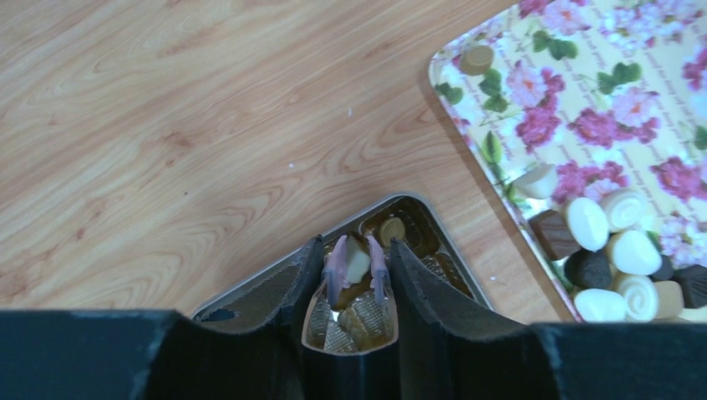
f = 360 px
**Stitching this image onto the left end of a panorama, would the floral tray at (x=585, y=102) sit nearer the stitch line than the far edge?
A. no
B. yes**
B

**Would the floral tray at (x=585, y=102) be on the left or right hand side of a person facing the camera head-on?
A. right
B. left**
B

